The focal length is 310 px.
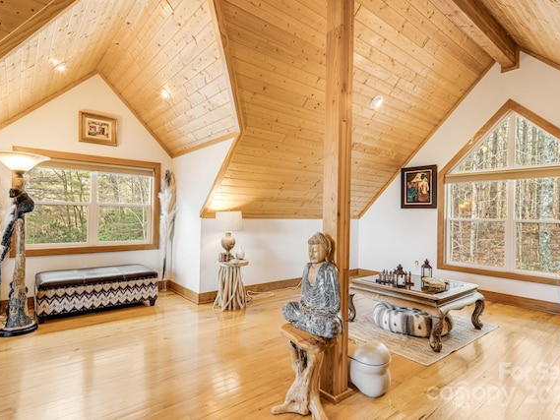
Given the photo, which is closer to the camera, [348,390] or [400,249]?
[348,390]

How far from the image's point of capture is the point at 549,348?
9.45 ft

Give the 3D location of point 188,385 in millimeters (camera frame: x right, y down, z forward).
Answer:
(-658, 1262, 2274)

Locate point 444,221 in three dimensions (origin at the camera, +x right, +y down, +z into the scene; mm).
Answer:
(2649, 190, 5013)

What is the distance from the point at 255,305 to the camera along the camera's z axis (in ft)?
14.0

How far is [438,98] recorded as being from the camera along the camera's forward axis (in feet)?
15.1

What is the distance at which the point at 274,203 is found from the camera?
479 cm

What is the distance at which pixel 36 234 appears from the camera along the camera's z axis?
13.6ft

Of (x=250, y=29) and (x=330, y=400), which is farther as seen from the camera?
(x=250, y=29)

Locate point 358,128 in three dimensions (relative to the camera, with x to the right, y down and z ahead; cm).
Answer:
(109, -113, 433)

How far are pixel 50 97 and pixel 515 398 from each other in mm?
5630

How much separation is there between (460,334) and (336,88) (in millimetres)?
2802

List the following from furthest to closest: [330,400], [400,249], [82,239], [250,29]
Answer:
[400,249]
[82,239]
[250,29]
[330,400]

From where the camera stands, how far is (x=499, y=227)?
4538 mm

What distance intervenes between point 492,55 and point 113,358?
543 cm

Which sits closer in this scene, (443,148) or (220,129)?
(220,129)

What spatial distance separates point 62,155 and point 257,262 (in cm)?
302

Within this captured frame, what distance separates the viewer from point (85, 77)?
13.9 feet

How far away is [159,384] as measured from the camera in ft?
7.50

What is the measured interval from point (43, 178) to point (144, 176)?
1.24 metres

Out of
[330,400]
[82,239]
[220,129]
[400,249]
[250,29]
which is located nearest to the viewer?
[330,400]

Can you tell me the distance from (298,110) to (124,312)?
3.24m

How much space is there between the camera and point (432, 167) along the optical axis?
511 cm
